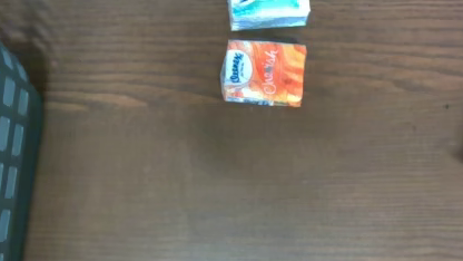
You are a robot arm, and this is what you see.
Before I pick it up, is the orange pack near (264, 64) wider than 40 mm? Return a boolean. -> True
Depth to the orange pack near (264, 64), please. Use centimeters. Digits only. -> 32.8
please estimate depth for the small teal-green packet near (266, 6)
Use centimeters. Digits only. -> 33.3
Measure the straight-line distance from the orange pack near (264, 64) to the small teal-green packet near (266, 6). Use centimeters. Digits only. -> 5.6
